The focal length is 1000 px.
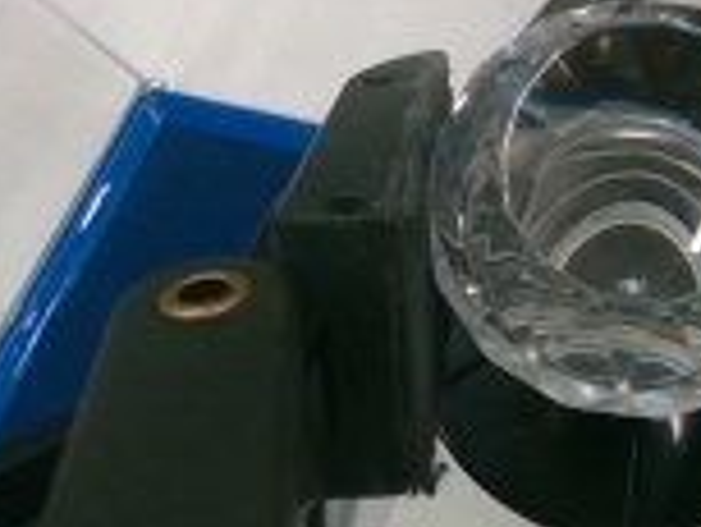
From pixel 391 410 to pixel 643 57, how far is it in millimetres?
45

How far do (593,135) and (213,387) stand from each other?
50 mm

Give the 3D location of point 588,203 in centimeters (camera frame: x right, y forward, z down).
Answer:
(2.4, 10.0, -0.6)

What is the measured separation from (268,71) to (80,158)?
0.183 ft

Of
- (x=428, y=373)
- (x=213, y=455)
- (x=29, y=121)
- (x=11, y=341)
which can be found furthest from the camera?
(x=29, y=121)

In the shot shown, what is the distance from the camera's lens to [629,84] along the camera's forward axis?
0.100m

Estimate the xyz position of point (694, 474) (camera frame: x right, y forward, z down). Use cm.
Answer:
(3.7, 10.4, 2.3)

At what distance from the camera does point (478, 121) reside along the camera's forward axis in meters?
0.102

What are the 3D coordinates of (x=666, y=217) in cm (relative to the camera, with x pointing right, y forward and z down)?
(3.2, 9.7, -0.5)

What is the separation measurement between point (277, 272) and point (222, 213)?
173 millimetres

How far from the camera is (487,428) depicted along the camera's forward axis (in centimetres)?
11.1

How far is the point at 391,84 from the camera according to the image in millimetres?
107

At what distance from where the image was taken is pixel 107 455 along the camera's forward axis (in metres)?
0.067

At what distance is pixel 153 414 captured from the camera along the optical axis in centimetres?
7.0

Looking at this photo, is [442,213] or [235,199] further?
[235,199]

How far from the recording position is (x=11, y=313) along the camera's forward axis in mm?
255

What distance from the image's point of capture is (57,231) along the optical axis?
262 millimetres

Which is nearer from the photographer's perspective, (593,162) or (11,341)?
(593,162)

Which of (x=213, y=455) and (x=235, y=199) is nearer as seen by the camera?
(x=213, y=455)

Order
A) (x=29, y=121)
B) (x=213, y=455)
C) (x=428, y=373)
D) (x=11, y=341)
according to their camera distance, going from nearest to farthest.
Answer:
(x=213, y=455) < (x=428, y=373) < (x=11, y=341) < (x=29, y=121)

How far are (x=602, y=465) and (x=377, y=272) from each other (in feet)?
0.131

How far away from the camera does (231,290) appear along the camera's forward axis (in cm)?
8.4
